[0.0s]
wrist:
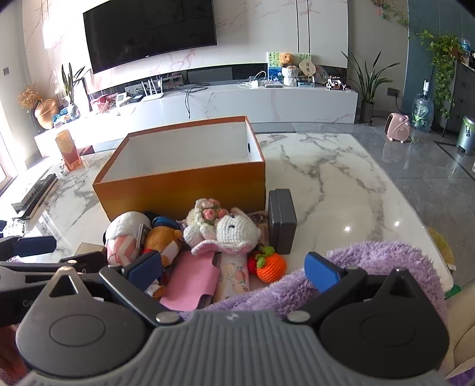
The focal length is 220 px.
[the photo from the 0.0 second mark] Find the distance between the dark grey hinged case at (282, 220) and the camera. 11.8 inches
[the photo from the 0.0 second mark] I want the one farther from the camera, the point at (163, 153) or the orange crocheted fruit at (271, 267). the point at (163, 153)
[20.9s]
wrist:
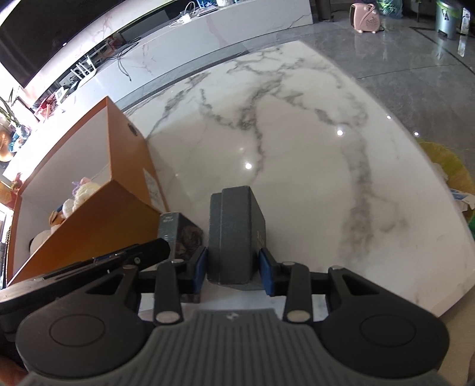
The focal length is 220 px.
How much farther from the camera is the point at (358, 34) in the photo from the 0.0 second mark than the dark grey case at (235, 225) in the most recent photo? 49.9 inches
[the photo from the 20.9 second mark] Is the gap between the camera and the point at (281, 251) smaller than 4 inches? no
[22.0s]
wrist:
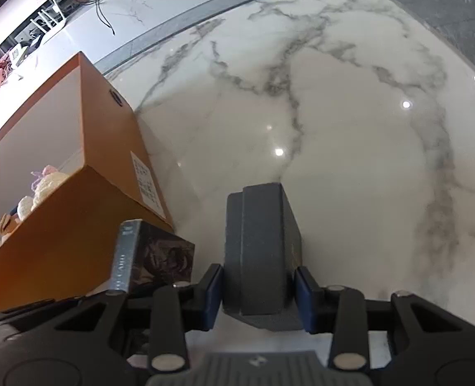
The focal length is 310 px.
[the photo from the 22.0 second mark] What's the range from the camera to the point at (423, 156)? 8.9 inches
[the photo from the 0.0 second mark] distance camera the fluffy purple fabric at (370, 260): 6.3 inches
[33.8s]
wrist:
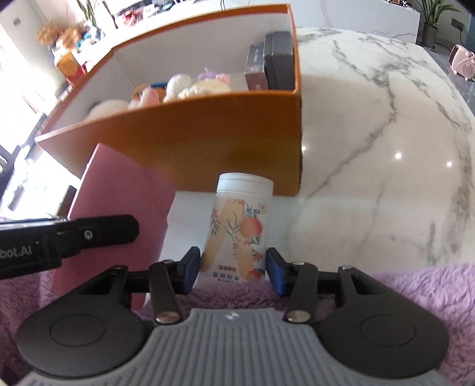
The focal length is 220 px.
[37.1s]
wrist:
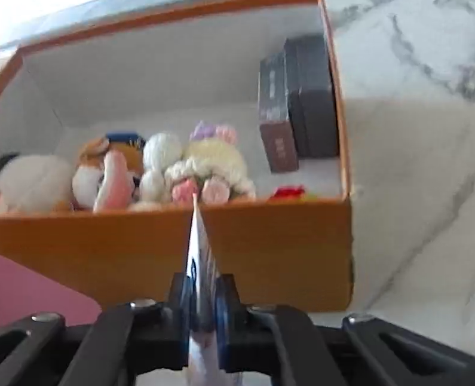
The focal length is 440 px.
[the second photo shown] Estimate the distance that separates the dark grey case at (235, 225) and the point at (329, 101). 11.0 inches
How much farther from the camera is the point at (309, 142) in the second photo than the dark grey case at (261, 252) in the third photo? 5.6 inches
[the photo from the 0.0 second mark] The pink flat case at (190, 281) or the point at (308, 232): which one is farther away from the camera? the point at (308, 232)
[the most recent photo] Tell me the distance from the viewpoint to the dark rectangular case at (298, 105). 12.8 inches
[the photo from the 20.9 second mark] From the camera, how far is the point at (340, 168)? 9.8 inches
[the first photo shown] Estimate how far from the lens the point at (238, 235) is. 11.5 inches
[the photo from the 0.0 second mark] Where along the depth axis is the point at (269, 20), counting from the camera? 56.0 inches
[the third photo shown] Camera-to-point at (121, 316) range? 3.1 inches
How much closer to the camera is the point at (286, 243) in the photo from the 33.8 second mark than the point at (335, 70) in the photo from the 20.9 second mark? 5.6 inches
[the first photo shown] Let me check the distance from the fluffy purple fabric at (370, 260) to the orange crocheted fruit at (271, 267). 5.8 inches
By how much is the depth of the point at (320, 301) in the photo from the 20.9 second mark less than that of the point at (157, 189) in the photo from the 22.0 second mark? 5.0 inches
